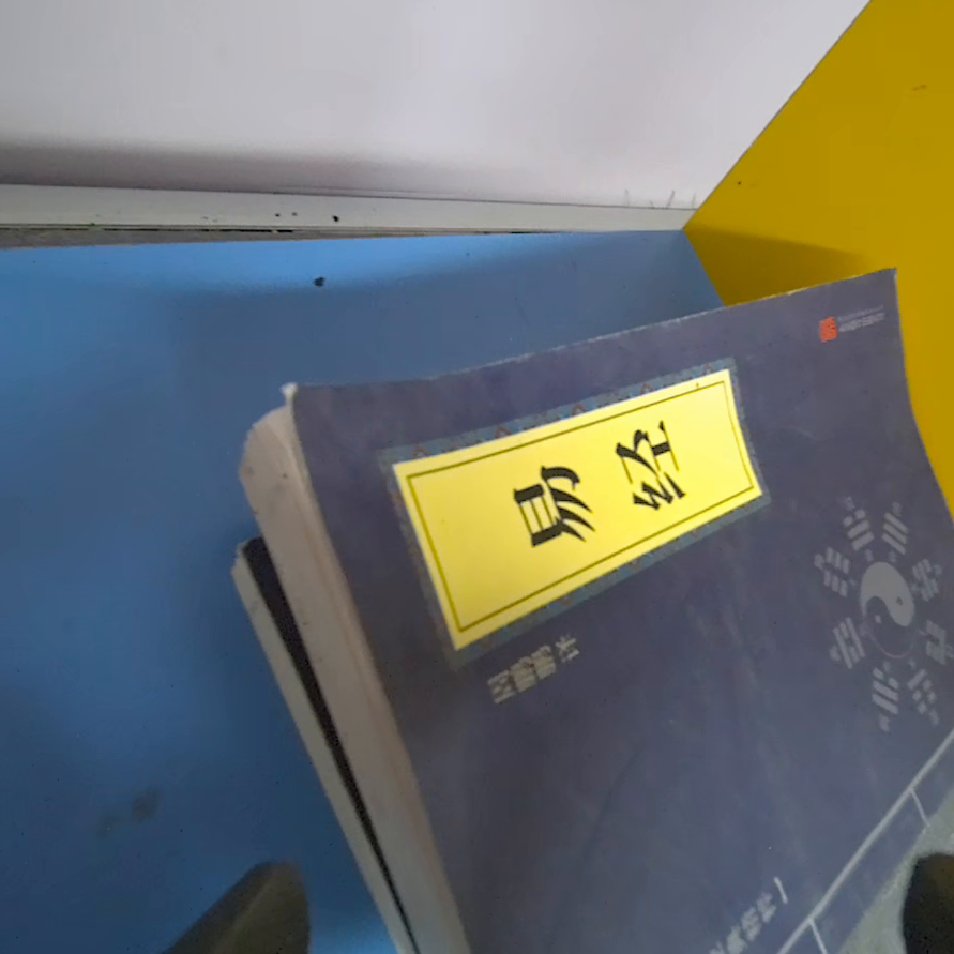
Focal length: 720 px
How wide does the hand have to open to take the pale-yellow label at <538, 508>? 3.0 centimeters or so.
For this image, determine the depth of the pale-yellow label at <538, 508>. Its depth is about 13.5 centimeters.
How far does the pale-yellow label at <538, 508> sit from the cover at <645, 534>? Best guess: 2.6 centimeters.
